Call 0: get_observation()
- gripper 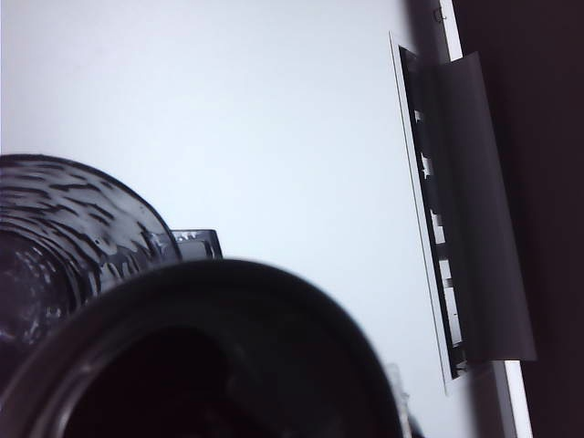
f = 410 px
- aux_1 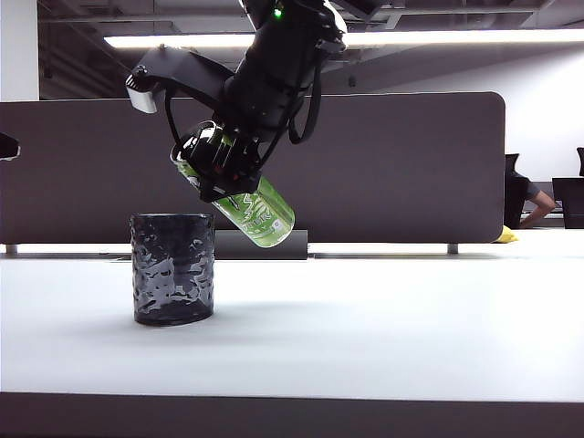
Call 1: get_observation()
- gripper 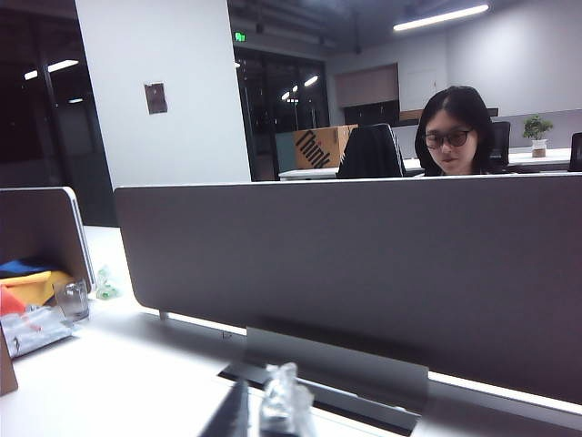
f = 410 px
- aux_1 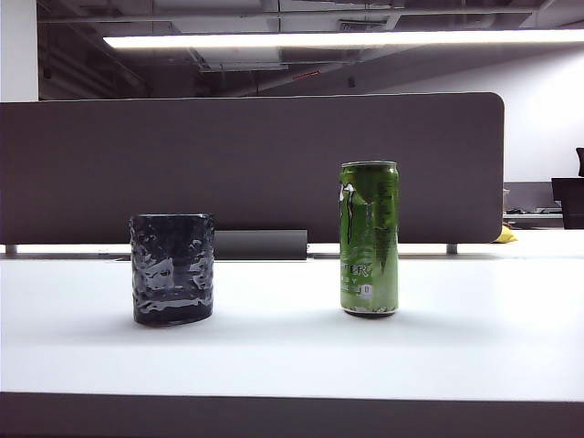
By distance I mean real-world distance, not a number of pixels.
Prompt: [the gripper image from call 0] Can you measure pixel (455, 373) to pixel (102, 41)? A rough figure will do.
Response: roughly 426 millimeters

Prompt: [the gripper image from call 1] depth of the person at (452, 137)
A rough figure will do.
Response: roughly 1240 millimeters

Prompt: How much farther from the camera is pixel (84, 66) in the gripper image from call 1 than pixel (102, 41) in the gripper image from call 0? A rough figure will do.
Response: 2944 millimeters

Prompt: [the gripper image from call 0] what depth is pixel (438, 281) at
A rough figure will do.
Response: roughly 443 millimeters

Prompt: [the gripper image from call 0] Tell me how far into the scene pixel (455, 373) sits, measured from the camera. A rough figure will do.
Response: roughly 433 millimeters

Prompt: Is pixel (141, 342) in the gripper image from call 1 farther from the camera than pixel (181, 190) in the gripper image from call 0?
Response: yep

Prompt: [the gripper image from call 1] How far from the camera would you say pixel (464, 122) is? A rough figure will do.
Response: roughly 1228 millimeters

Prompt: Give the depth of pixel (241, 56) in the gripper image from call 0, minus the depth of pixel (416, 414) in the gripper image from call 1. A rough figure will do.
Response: -317 millimeters

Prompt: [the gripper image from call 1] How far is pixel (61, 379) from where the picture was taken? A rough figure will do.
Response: roughly 829 millimeters

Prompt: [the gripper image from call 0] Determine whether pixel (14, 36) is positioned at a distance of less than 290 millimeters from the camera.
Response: yep

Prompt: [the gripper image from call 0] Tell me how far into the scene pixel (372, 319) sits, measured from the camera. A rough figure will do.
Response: roughly 352 millimeters

